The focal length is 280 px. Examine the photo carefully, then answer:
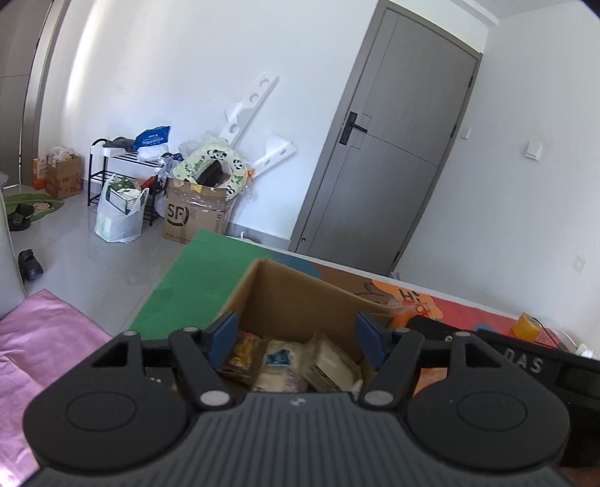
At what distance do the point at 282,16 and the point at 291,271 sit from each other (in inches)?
72.32

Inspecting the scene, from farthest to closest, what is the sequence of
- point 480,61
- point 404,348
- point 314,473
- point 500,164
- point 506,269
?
point 480,61 → point 500,164 → point 506,269 → point 404,348 → point 314,473

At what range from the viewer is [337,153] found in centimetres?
173.8

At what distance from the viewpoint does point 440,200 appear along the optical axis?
67.44 inches

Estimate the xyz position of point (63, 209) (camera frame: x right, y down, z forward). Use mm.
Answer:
(-1731, -308, 1510)

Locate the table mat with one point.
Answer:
(194, 277)

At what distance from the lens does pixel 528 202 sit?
93.7 centimetres

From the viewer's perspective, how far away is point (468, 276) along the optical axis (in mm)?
1270

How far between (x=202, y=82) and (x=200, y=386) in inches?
75.64

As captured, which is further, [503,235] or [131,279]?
[131,279]

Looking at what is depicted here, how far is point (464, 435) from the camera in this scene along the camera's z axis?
0.041 meters

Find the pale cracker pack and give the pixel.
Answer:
[332, 365]

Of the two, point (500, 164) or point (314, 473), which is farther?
point (500, 164)

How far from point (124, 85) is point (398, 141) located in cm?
199.1

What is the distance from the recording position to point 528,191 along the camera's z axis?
94.7 centimetres

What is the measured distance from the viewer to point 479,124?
1.373 metres

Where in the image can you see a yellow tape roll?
(524, 326)

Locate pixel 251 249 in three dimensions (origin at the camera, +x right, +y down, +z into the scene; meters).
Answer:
(-0.080, -0.003, 0.490)

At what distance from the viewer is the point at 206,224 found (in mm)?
1622

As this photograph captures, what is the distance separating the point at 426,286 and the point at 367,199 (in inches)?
28.36

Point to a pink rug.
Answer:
[41, 337]

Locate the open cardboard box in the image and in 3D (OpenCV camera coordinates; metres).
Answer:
(285, 288), at (-0.011, 0.036, 0.268)
